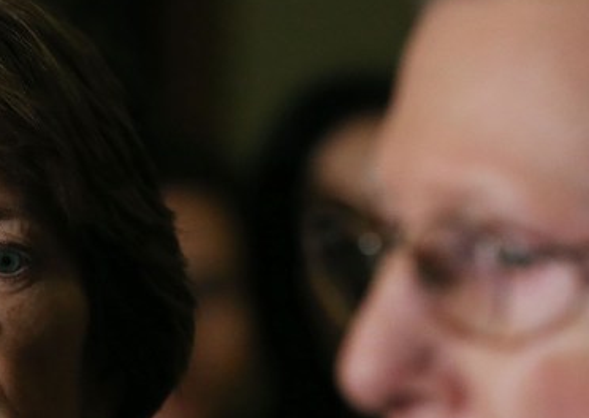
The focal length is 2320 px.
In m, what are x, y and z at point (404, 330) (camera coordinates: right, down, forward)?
(0.10, 0.11, 2.05)

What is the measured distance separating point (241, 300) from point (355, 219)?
318 centimetres

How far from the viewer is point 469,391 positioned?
2029 millimetres

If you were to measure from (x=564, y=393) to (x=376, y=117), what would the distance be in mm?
4256

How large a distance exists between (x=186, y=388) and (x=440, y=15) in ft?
11.6

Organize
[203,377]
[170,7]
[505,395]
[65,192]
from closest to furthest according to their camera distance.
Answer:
[505,395] → [65,192] → [203,377] → [170,7]

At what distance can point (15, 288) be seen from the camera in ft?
10.2

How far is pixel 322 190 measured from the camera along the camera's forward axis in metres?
6.14

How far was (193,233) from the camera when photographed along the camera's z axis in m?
5.55

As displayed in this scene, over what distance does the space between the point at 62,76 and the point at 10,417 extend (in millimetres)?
487

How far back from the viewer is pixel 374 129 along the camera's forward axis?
20.2 feet

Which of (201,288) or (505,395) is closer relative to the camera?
(505,395)

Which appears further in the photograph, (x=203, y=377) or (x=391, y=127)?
(x=203, y=377)

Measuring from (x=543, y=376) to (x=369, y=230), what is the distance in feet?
2.11

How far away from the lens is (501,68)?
6.63 ft

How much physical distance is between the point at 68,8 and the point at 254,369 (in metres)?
1.48

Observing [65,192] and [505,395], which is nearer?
[505,395]

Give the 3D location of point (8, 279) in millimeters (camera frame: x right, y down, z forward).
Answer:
(-383, 94, 3113)

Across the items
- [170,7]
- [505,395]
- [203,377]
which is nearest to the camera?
[505,395]

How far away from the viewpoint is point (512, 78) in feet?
6.60

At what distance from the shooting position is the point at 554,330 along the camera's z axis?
199 cm

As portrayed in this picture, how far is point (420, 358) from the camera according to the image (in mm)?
2048

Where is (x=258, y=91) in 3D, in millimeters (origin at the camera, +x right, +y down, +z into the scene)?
(-136, -451, 8935)
